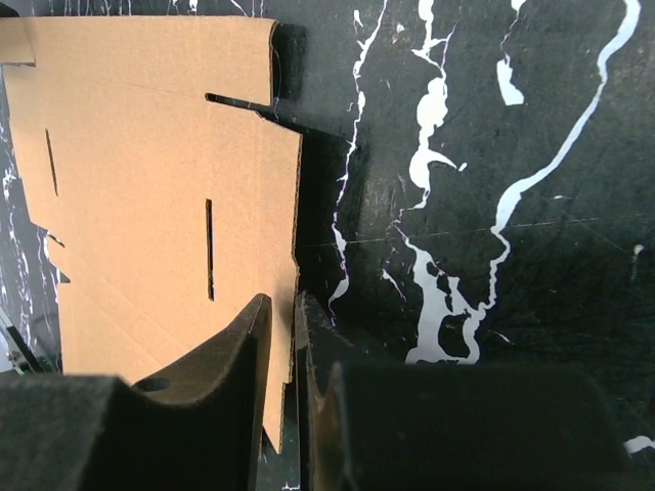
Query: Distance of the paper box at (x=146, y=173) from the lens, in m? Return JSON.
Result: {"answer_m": 0.219}
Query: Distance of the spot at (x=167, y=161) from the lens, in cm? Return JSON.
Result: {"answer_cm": 20.3}
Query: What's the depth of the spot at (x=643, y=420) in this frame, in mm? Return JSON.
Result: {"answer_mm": 102}
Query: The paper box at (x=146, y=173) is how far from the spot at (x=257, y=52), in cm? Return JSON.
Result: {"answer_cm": 10.2}
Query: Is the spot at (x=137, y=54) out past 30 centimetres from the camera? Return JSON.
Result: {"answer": false}
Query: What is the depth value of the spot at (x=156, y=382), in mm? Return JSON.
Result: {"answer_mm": 74}
